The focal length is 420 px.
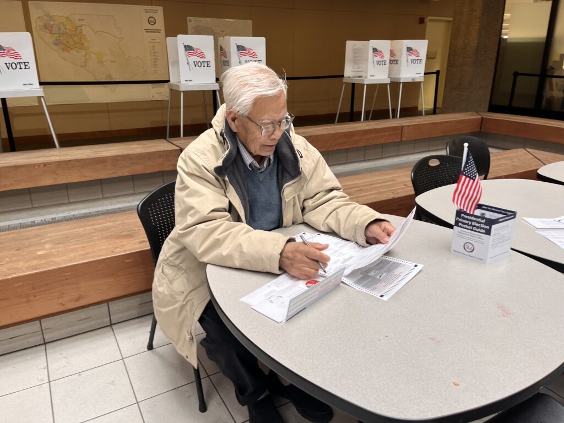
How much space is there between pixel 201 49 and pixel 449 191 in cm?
347

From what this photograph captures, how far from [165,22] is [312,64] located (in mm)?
3049

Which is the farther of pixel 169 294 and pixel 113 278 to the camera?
pixel 113 278

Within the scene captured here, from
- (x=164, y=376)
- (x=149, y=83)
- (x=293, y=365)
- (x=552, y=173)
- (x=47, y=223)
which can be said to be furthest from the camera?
(x=149, y=83)

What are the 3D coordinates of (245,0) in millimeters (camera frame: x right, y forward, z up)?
(-640, 7402, 3746)

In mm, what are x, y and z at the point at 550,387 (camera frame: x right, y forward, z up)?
(1205, 1874, -790)

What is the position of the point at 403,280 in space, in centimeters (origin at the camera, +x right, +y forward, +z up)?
(37, 126, -21)

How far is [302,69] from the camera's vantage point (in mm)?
8438

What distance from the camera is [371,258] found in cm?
127

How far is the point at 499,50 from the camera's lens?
7.82m

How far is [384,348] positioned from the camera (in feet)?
3.21

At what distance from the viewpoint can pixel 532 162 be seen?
161 inches

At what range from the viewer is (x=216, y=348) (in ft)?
4.98

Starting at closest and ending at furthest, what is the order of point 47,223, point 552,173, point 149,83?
point 552,173 → point 47,223 → point 149,83

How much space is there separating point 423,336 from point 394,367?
0.14 meters

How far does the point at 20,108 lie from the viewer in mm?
6258

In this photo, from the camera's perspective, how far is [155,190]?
6.21ft

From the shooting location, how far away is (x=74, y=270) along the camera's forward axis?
206 centimetres

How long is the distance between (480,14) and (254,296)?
26.7ft

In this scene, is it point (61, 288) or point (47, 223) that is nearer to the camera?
point (61, 288)

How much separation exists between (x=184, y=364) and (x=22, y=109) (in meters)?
5.90

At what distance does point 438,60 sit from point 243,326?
11.4 meters

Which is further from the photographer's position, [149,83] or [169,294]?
[149,83]
